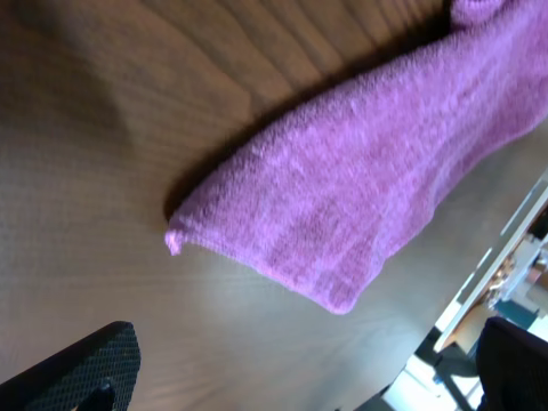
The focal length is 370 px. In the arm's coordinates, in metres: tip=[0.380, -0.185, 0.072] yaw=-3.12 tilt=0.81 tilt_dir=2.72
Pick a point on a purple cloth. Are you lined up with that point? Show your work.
Purple cloth: at (327, 193)
Where the gripper would land if lowered straight down: (149, 185)
Gap right in the image ≈ 0.087 m
Gap up in the image ≈ -0.050 m
Image right, in the arm's axes = (cos(yaw), sin(yaw)) = (cos(-3.12), sin(-3.12)) = (-1.000, -0.022)
Image up, in the arm's axes = (-sin(yaw), cos(yaw)) = (0.022, -1.000)
Move = gap right · image right + gap up · image up = 0.087 · (-1.000, -0.022) + (-0.050) · (0.022, -1.000) = (-0.088, 0.048) m
Goal = tip + move = (0.380, -0.185) + (-0.088, 0.048) = (0.292, -0.137) m
Length of the move = √((-0.088)² + 0.048²) = 0.100 m
Lined up (within 0.02 m)? 0.100 ≥ 0.02, so no
